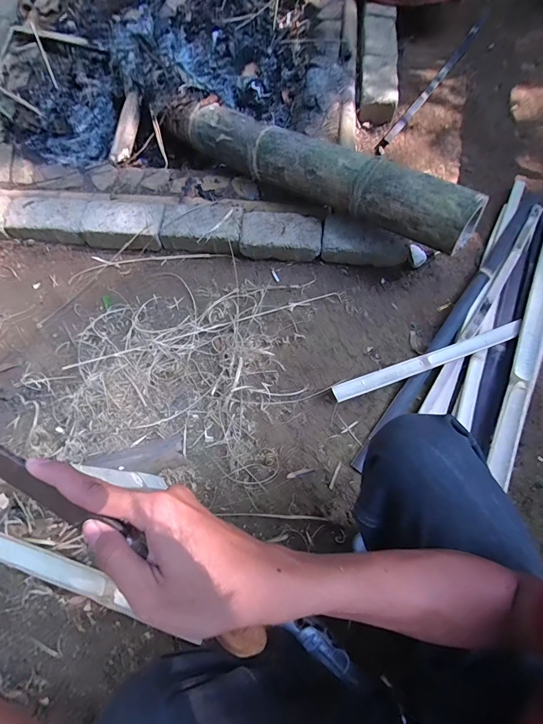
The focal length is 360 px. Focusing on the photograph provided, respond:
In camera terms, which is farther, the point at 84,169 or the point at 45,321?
the point at 84,169

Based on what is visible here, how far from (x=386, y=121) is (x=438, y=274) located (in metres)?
0.506

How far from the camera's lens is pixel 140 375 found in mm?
824

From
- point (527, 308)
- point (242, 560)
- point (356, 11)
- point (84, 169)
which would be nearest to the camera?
point (242, 560)

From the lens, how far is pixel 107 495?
0.223 m

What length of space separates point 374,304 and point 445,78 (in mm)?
838

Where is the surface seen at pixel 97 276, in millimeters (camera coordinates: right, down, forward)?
(-459, -225, 958)

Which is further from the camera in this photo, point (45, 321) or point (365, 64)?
point (365, 64)

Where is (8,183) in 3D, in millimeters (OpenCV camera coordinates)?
(-747, -506, 1031)

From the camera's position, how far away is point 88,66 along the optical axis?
1269 mm

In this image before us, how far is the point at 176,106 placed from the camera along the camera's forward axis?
0.966m

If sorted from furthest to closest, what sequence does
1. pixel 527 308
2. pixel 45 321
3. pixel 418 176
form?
pixel 45 321, pixel 527 308, pixel 418 176

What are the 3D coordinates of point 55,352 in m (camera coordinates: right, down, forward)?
(-0.525, -0.024, 0.881)

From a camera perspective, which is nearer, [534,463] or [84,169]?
[534,463]

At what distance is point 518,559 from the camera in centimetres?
37.3

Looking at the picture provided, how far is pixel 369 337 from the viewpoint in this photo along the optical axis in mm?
877

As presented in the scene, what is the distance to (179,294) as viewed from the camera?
0.932 meters

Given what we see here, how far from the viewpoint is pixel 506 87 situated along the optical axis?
1147mm

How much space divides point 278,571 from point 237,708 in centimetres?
19.7

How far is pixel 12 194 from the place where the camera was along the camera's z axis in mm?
1010

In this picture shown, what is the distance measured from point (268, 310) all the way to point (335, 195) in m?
0.300

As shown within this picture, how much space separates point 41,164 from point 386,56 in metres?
1.075

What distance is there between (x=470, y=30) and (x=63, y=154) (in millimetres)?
1391
